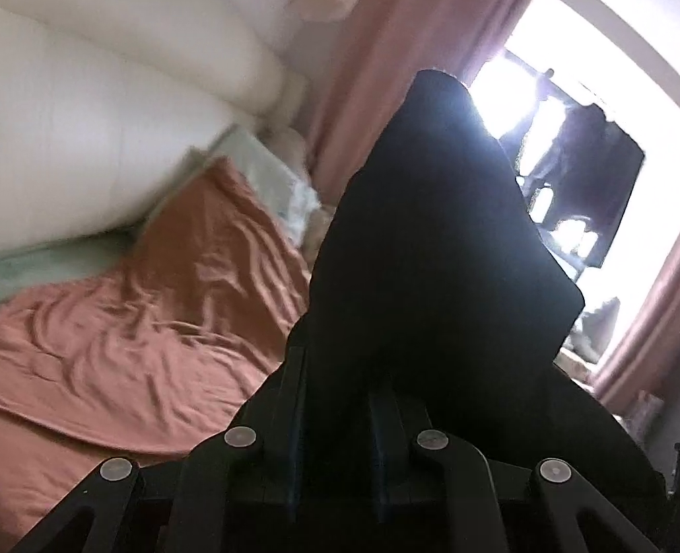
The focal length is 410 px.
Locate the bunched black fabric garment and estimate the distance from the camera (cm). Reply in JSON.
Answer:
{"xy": [435, 257], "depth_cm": 10.6}

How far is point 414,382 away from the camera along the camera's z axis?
10.5 centimetres

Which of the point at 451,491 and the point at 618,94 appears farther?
the point at 618,94

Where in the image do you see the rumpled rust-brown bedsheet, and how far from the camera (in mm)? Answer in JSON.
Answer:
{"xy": [119, 343], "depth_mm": 561}

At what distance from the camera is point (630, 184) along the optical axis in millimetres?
2011

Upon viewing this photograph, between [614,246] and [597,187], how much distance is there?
0.447m

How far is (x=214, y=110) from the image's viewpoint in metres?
1.085

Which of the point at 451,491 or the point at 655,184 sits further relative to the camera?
the point at 655,184

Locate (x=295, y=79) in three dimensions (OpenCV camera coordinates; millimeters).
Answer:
(-192, -852, 1607)

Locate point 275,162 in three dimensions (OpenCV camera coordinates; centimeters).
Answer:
(-20.7, -36.7, 126.0)

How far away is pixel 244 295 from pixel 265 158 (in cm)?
55.9

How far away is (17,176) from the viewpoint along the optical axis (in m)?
0.446

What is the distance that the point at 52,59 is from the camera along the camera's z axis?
0.428m

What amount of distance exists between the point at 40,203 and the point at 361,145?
140.0 centimetres

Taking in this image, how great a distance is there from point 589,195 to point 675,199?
652mm

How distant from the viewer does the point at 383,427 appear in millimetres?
85

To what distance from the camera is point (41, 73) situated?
41.7 centimetres

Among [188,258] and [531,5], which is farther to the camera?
[531,5]

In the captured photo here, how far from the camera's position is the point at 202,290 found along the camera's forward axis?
2.650ft
